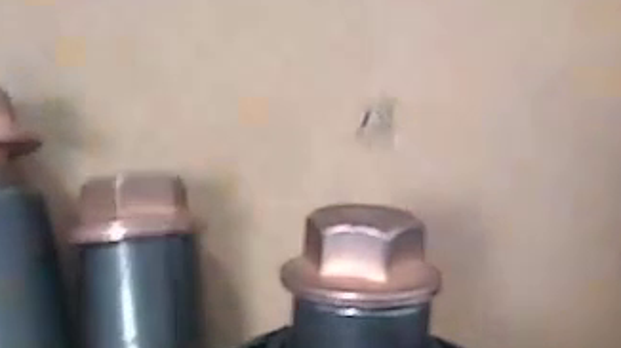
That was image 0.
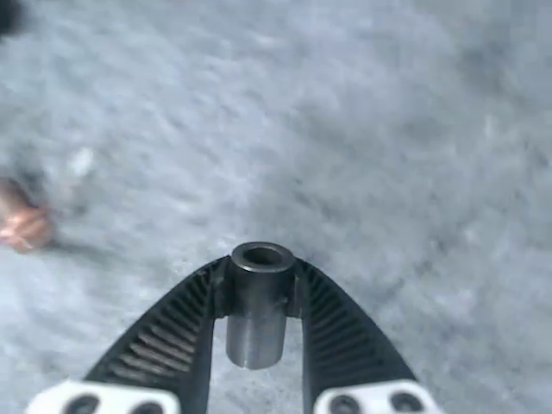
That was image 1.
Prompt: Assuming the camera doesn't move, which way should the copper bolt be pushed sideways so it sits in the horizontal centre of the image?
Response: right

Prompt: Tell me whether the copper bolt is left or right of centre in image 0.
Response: left

